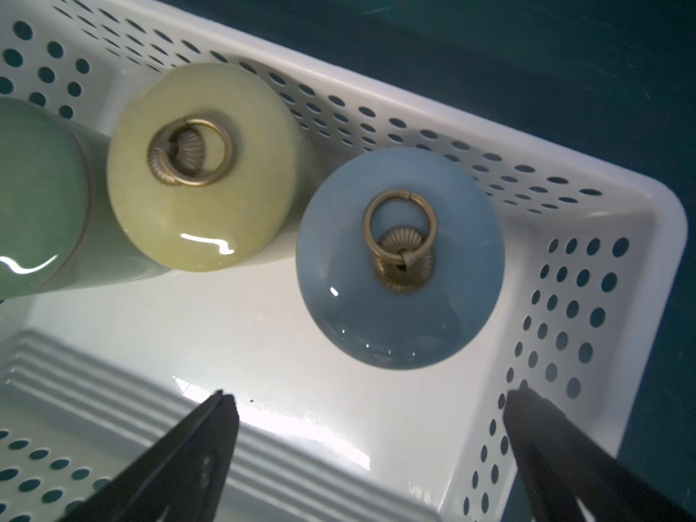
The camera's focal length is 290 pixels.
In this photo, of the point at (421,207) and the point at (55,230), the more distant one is the point at (55,230).
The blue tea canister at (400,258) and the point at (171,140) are 8.6 cm apart.
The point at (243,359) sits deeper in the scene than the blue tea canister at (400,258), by 11.3 cm.
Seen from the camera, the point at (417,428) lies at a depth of 19.5 cm.
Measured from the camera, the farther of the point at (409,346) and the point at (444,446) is the point at (444,446).
